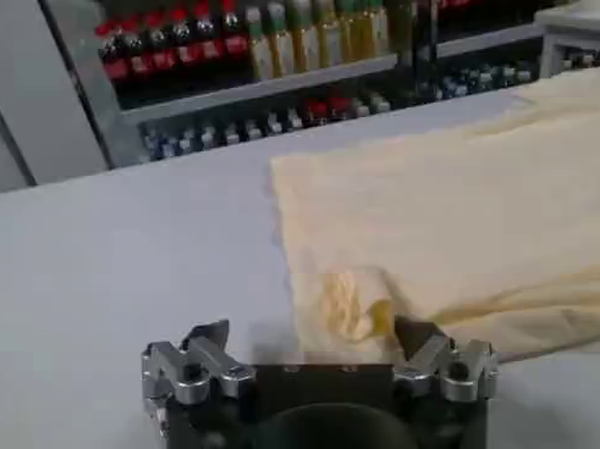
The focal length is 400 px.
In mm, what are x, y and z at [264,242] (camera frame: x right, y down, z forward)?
(-30, 15, 333)

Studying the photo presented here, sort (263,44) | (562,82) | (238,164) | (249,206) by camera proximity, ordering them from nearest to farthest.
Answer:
(249,206) → (238,164) → (562,82) → (263,44)

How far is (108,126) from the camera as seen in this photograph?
3.882 feet

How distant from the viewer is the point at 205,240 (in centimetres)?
34.8

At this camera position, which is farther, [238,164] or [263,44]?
[263,44]

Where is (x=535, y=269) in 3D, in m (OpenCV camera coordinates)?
(0.148, 0.028, 0.257)

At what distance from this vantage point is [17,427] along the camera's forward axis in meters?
0.210

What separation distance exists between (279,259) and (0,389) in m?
0.194

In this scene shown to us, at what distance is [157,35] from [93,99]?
0.843ft

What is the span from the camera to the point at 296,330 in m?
0.242

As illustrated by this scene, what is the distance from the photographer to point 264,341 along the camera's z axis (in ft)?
0.781

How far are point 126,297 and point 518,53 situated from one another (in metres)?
1.606

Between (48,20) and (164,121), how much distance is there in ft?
1.590

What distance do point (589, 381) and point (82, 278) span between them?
0.344 m

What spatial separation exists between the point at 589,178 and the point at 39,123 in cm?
205.3

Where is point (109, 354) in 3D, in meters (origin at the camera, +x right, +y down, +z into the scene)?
(-0.120, 0.082, 0.247)

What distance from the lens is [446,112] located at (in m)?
0.526

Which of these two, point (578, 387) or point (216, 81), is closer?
point (578, 387)

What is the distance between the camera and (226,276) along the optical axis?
29.9cm

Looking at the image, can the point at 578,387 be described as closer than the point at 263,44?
Yes

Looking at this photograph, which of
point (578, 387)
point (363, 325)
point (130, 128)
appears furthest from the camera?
point (130, 128)

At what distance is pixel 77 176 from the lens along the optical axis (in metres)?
1.904

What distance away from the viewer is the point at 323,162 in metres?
0.452
